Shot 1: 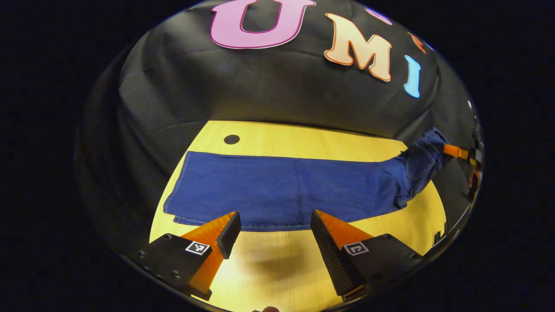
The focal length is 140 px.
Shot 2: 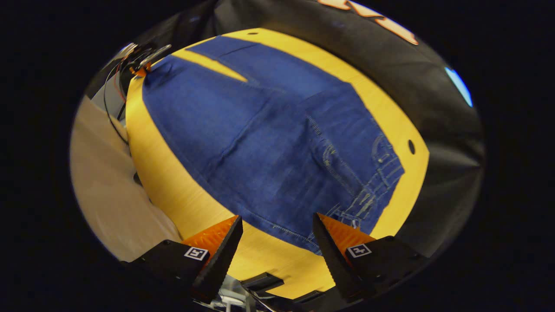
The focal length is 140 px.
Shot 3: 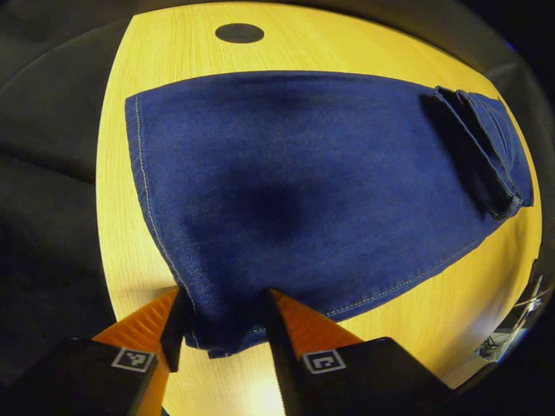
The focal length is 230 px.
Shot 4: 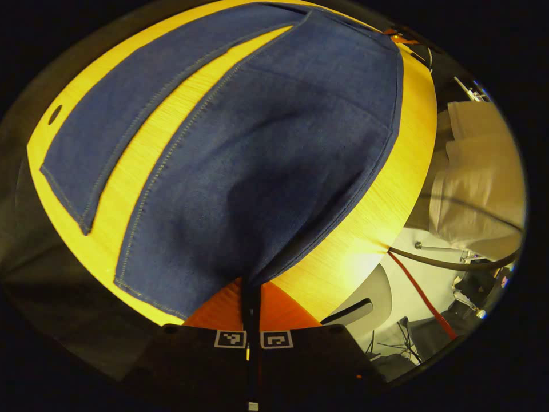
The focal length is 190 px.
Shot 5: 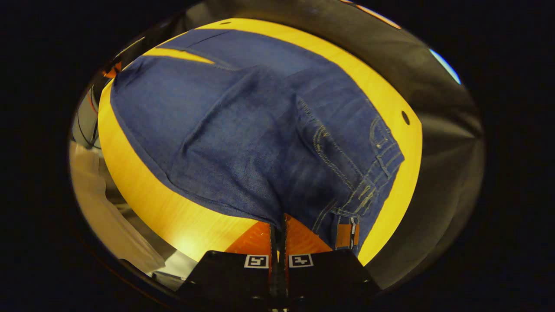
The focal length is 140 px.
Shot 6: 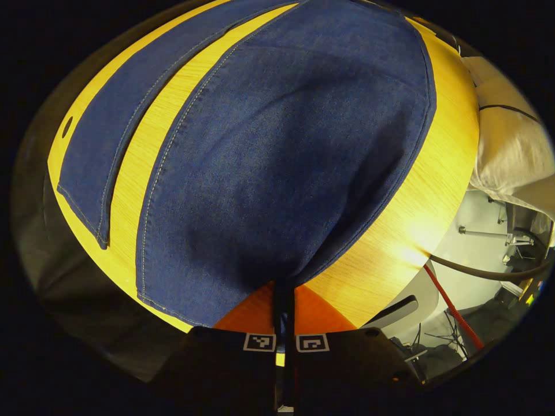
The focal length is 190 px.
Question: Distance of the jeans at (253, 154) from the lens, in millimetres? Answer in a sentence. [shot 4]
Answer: From where the picture was taken, the jeans at (253, 154) are about 178 millimeters away.

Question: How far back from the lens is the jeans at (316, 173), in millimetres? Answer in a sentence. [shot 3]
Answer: From where the picture was taken, the jeans at (316, 173) are about 163 millimeters away.

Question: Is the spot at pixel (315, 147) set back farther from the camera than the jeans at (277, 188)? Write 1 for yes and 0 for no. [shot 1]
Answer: 1

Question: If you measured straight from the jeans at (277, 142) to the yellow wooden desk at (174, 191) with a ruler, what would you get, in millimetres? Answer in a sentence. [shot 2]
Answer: A straight line from the jeans at (277, 142) to the yellow wooden desk at (174, 191) would be 226 millimeters long.

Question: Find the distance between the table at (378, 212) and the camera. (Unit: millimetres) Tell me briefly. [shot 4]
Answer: The scene depth at the table at (378, 212) is 196 millimeters.

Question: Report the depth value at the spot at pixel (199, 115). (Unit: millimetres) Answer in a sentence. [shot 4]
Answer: Measured from the camera, the spot at pixel (199, 115) is 173 millimeters away.

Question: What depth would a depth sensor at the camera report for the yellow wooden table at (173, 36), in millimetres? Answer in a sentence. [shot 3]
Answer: The z-distance from the camera to the yellow wooden table at (173, 36) is 161 millimeters.

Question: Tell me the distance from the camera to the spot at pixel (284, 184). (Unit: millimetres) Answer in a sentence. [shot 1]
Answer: Looking through the camera, the spot at pixel (284, 184) is about 323 millimeters away.

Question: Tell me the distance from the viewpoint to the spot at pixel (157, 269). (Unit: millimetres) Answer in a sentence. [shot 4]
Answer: The spot at pixel (157, 269) appears at a camera distance of 179 millimeters.

